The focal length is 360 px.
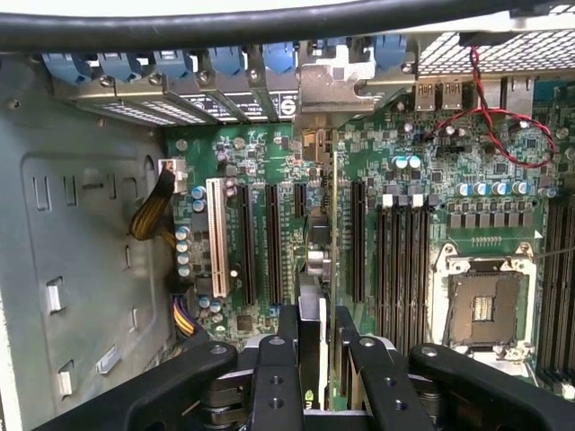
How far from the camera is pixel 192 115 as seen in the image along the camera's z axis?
206 millimetres

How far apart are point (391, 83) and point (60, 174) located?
0.145 m

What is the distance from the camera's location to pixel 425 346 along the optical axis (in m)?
0.107

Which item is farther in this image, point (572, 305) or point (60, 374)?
point (572, 305)

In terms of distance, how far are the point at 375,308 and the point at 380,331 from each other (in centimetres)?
1.8

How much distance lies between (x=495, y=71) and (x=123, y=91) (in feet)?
0.663

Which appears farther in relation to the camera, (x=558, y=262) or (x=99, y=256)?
(x=558, y=262)

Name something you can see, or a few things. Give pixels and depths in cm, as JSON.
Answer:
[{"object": "gpu", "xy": [318, 266], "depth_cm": 14.9}, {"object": "CPU socket", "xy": [481, 304], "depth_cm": 26.5}, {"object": "motherboard", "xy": [432, 171], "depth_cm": 25.3}]

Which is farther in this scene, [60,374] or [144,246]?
[144,246]

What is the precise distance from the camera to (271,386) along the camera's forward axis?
0.083 metres

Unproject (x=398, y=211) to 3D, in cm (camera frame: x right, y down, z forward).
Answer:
(7.8, -0.6, 24.7)

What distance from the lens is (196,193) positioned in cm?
25.4

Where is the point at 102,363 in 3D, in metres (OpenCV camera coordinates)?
(-0.095, 0.074, 0.181)

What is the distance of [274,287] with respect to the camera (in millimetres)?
261

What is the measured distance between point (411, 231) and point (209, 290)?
15.5cm

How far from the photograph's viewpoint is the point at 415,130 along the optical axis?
249 mm

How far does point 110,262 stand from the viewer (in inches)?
7.51

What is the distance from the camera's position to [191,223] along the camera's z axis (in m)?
0.261
